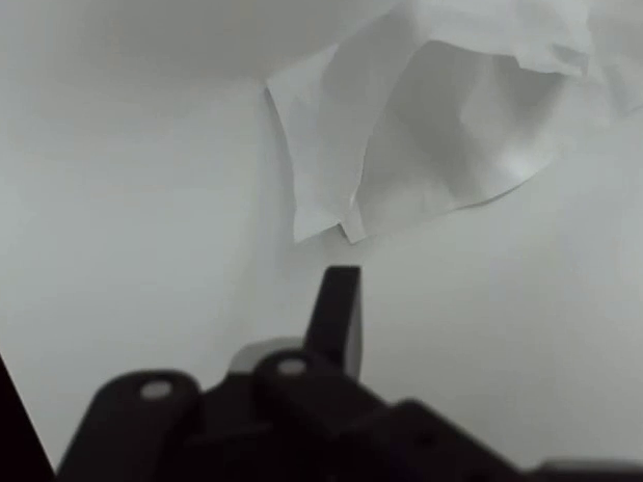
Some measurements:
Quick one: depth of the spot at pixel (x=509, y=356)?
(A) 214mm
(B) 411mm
B
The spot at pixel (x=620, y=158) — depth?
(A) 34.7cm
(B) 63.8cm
A
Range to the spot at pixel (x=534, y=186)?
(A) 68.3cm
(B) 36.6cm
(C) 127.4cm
B
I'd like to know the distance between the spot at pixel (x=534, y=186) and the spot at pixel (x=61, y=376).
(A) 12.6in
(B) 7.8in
A
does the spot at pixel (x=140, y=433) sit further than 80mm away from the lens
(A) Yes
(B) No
A
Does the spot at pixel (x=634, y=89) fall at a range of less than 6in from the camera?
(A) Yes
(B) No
B
